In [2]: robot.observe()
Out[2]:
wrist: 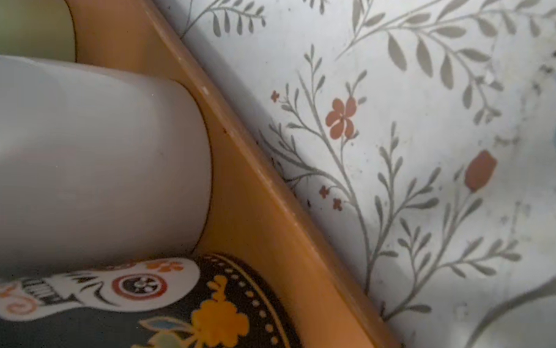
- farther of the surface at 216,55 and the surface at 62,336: The surface at 216,55.
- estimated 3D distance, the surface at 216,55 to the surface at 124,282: 0.093 m.
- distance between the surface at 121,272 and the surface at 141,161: 0.041 m.
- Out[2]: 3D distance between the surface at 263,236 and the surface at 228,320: 0.033 m.
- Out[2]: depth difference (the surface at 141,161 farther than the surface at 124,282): 0.029 m.
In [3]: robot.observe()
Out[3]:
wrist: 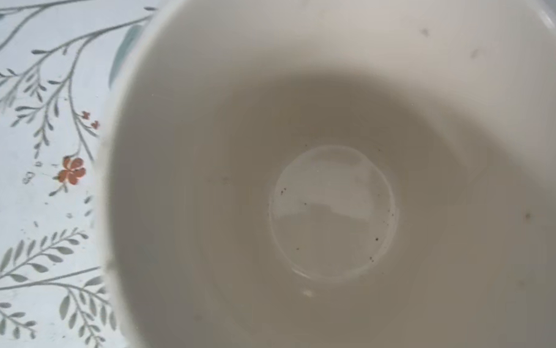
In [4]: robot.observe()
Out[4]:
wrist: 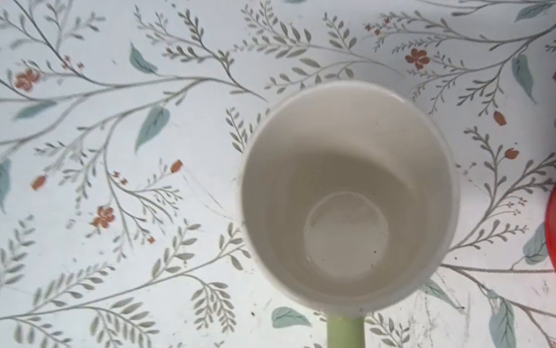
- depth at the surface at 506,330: 0.215 m.
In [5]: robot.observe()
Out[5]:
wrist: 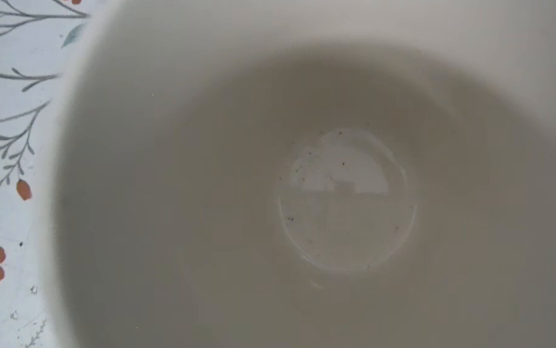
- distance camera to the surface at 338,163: 0.146 m.
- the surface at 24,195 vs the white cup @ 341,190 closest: The white cup @ 341,190.
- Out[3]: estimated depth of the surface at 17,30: 0.231 m.
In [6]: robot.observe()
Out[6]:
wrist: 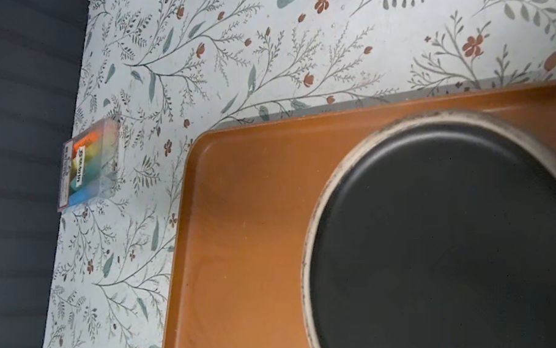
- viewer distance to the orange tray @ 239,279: 0.354 m.
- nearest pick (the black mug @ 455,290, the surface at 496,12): The black mug @ 455,290.
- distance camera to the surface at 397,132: 0.134 m.
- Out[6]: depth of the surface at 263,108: 0.374 m.
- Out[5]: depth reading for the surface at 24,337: 0.218 m.
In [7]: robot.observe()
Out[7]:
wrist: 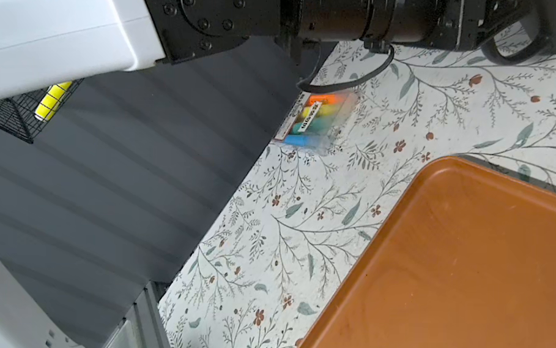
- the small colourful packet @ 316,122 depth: 0.592 m.
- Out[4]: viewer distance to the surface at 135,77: 0.296 m.
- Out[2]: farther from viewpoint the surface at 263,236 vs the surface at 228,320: The surface at 263,236.
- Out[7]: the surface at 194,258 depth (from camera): 0.691 m.
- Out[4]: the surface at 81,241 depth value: 0.270 m.
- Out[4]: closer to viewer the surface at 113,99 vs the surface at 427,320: The surface at 427,320.
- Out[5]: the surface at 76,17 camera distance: 0.228 m.
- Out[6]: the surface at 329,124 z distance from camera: 0.304 m.
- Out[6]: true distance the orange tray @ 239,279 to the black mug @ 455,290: 0.260 m.
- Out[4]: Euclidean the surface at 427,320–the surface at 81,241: 0.211 m.
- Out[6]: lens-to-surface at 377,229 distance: 0.136 m.
